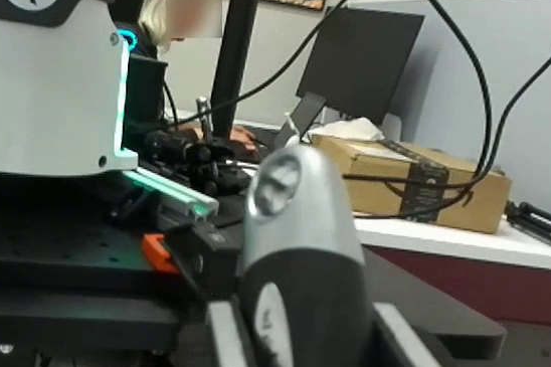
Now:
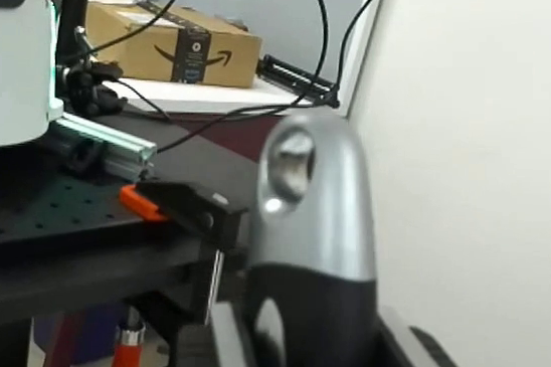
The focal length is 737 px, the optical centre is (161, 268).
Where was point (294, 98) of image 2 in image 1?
[548, 248]
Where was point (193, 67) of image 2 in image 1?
[425, 205]
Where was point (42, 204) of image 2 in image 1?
[48, 239]
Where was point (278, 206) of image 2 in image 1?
moved
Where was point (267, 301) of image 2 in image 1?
moved
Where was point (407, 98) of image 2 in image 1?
out of view
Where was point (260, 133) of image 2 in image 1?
[498, 282]
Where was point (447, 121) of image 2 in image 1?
out of view
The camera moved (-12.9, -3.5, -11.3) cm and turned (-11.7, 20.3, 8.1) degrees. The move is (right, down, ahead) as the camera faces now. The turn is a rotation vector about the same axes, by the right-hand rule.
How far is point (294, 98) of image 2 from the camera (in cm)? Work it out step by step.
Same point in image 1: (548, 248)
Lens distortion: small
With the camera's turn undone = (548, 248) rotated by (11.7, -20.3, -8.1) degrees = (247, 71)
Shift in x = 247 - 294 = -47 px
Pixels from centre = 247 - 161 = 86 px
Depth = (focal length × move right - pixels from centre × move ahead) / shift = (737 × (-12.9) - 86 × (-11.3)) / (-47) = (-9507.3 - (-971.8)) / (-47) = -8535.5 / (-47) = 181.6 cm
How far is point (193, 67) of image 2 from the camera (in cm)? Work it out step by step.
Same point in image 1: (425, 205)
Lens distortion: small
With the camera's turn undone = (425, 205) rotated by (11.7, -20.3, -8.1) degrees = (137, 37)
Shift in x = 137 - 193 = -56 px
Pixels from centre = 137 - 161 = -24 px
Depth = (focal length × move right - pixels from centre × move ahead) / shift = (737 × (-12.9) - (-24) × (-11.3)) / (-56) = (-9507.3 - 271.2) / (-56) = -9778.5 / (-56) = 174.6 cm
